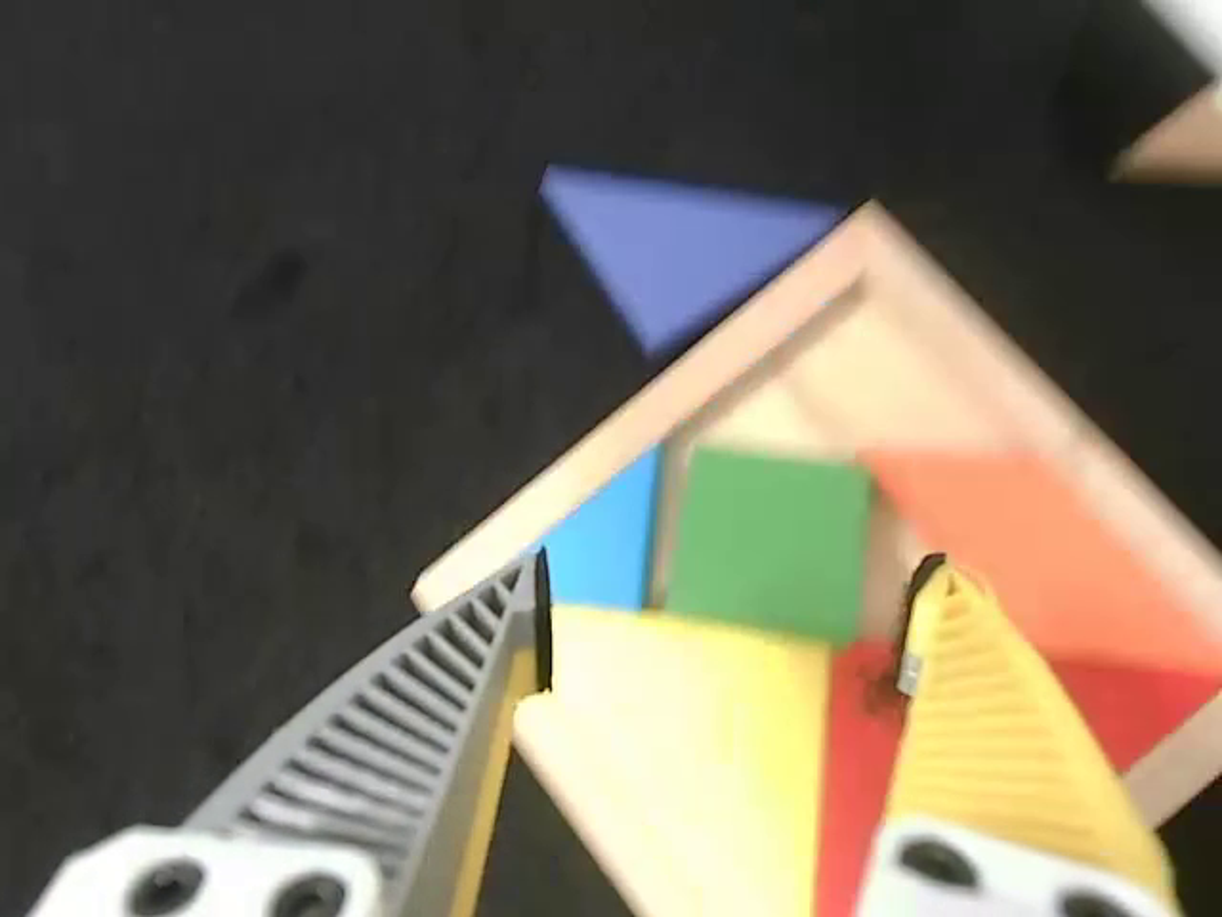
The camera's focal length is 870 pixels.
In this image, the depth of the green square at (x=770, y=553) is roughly 17.1 cm.
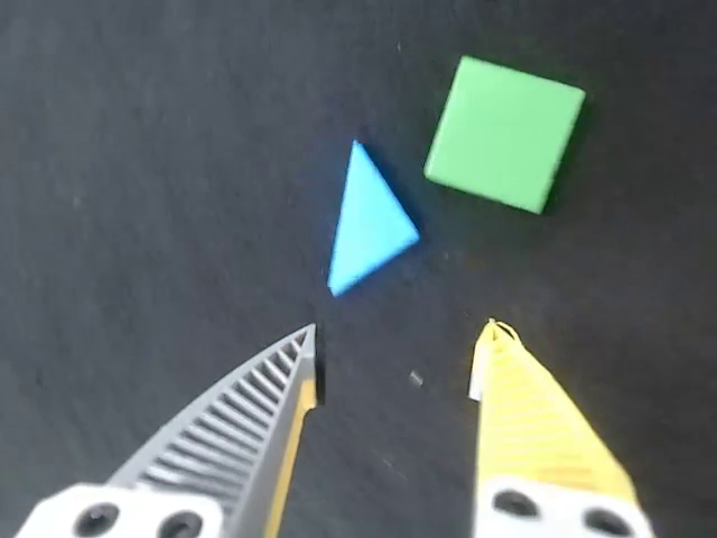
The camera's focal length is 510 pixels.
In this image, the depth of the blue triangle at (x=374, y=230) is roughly 15.5 cm.
